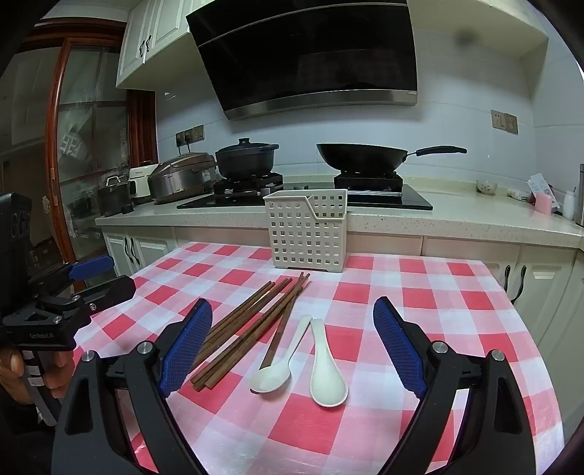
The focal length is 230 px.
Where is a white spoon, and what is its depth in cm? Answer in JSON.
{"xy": [272, 376], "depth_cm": 20.7}
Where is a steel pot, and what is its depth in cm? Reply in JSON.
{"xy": [246, 159], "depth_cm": 74.5}
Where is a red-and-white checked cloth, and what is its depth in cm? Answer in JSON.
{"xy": [238, 431], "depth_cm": 14.6}
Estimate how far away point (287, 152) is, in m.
1.055
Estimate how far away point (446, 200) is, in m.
0.572
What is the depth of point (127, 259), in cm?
91.9
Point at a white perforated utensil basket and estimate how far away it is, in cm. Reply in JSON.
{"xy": [307, 221], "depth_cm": 40.3}
